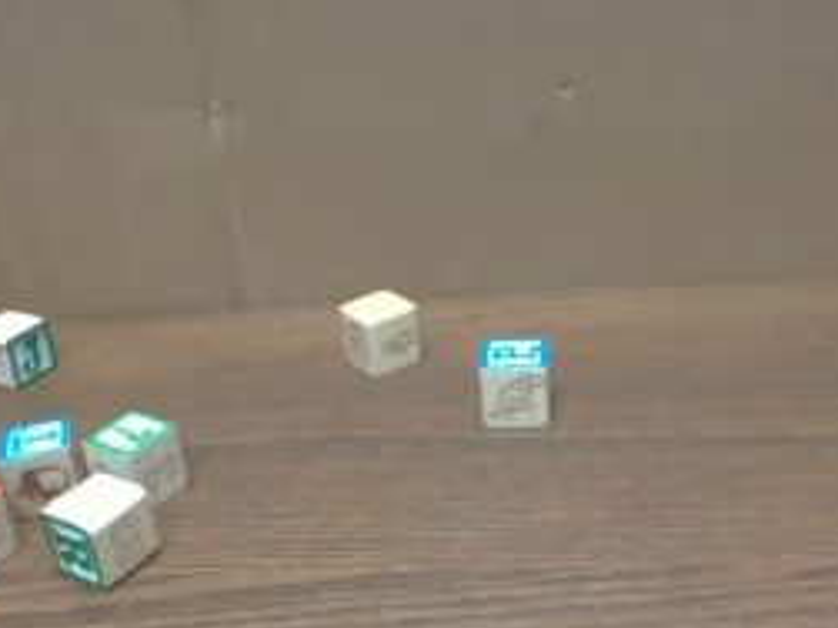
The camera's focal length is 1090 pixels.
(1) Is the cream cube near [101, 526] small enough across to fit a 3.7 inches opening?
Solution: yes
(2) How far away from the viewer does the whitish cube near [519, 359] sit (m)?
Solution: ~0.477 metres
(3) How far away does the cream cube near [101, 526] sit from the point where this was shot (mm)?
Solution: ~407 millimetres
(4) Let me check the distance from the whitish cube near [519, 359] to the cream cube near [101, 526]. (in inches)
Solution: ~7.5 inches
